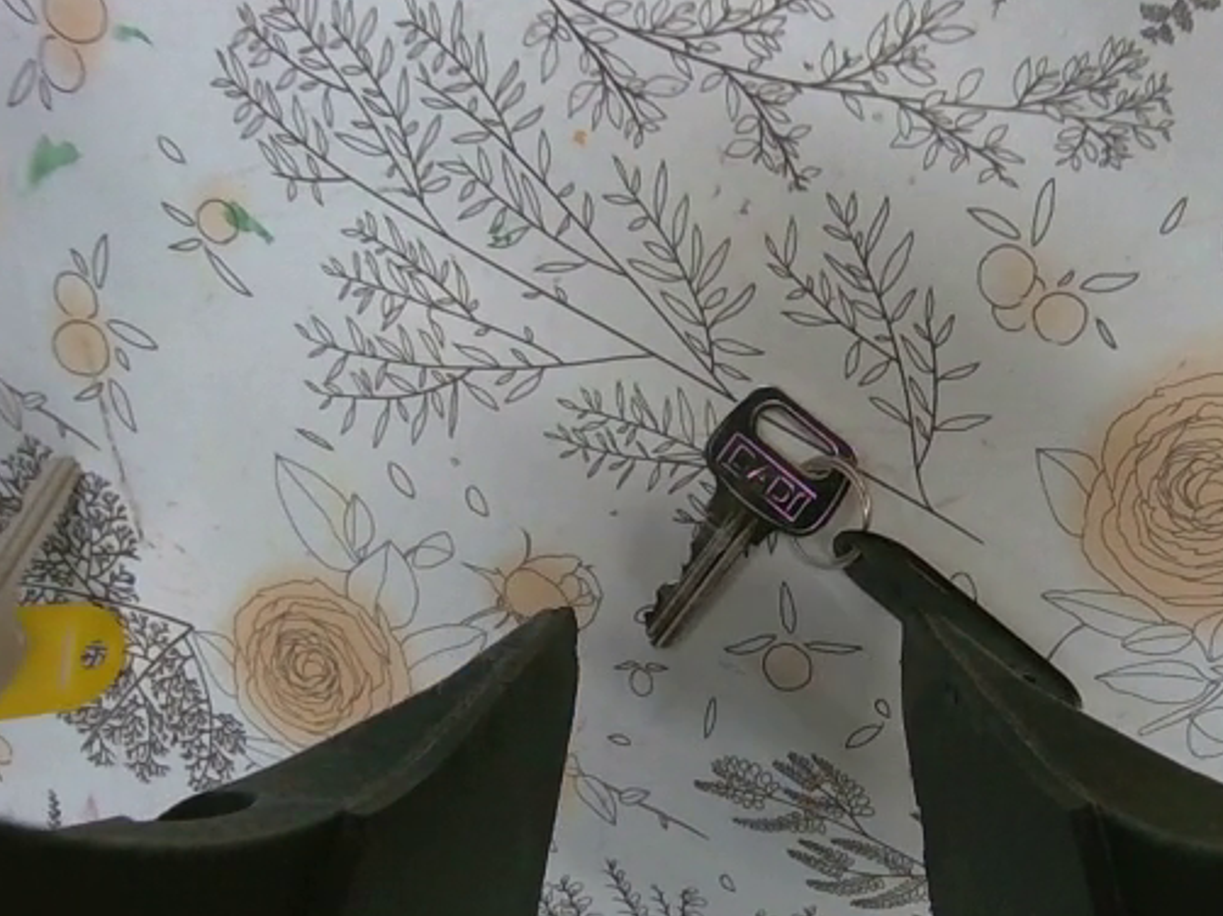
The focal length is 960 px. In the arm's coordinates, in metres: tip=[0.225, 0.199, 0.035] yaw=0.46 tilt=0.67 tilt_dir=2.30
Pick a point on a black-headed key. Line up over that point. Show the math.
Black-headed key: pixel (768, 493)
Going straight down, the gripper lands at: (762, 589)
Error right in the picture ≈ 0.002 m
Error up in the picture ≈ 0.018 m
Picture right, in the arm's axes = (cos(yaw), sin(yaw)) = (cos(0.46), sin(0.46)) = (0.896, 0.444)
Picture up, in the arm's axes = (-sin(yaw), cos(yaw)) = (-0.444, 0.896)
Move = error right × picture right + error up × picture up = 0.002 × (0.896, 0.444) + 0.018 × (-0.444, 0.896) = (-0.006, 0.017) m
Goal = tip + move = (0.225, 0.199) + (-0.006, 0.017) = (0.219, 0.216) m
Length of the move = √((-0.006)² + 0.017²) = 0.018 m
Lined up before the move (within 0.02 m)? 0.018 < 0.02, so yes
